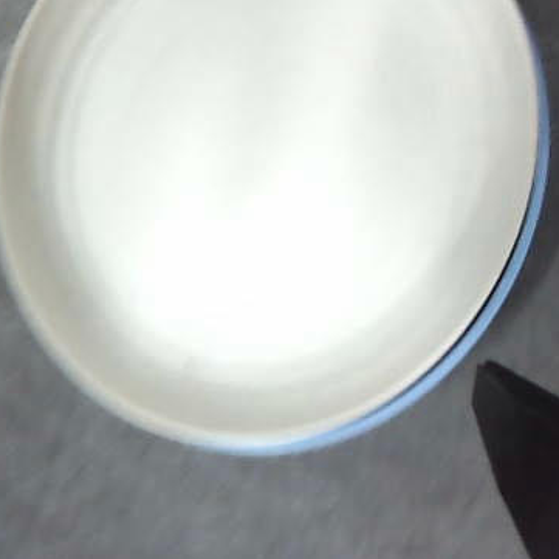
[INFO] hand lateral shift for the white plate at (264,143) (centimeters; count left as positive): -2
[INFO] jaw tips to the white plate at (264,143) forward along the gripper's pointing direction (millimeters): 155
